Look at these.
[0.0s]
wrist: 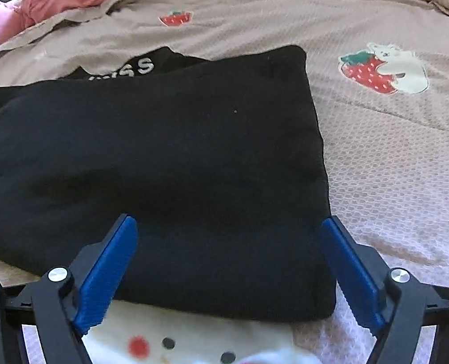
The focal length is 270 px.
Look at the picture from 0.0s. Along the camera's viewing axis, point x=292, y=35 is 283 mm out.
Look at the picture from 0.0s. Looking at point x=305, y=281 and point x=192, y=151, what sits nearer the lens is point x=305, y=281.
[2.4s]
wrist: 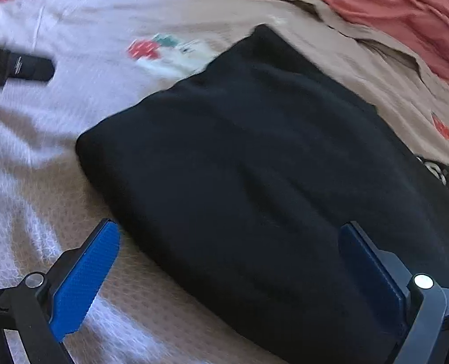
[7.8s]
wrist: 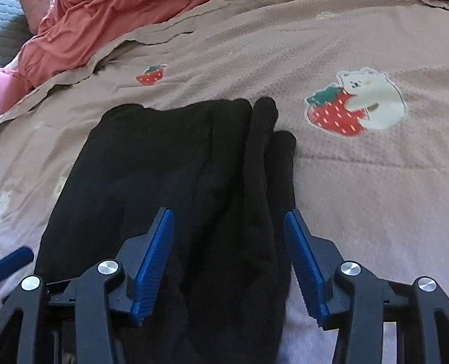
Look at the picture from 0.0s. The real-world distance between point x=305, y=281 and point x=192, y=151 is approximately 109 mm.
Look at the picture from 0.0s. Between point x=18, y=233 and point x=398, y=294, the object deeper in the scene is point x=18, y=233.
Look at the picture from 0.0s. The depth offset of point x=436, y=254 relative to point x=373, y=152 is -54 mm.
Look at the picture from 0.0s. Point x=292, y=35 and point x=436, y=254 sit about 277 mm from each other.
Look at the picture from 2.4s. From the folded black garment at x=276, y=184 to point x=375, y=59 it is 375 mm.
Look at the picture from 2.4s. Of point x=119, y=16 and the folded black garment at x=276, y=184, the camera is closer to the folded black garment at x=276, y=184.
